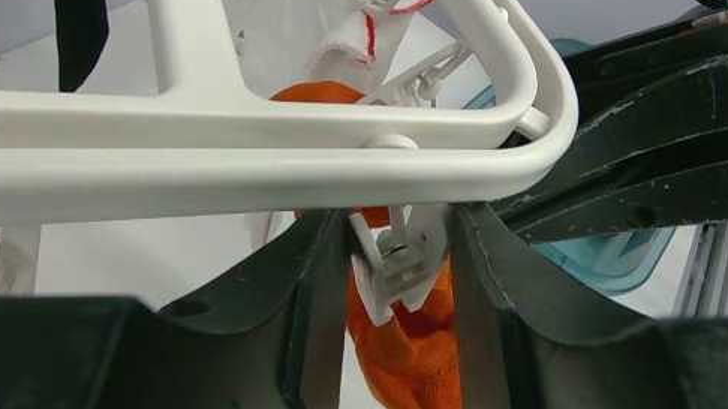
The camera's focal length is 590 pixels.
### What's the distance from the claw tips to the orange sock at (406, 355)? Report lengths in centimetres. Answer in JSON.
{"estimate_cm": 5}

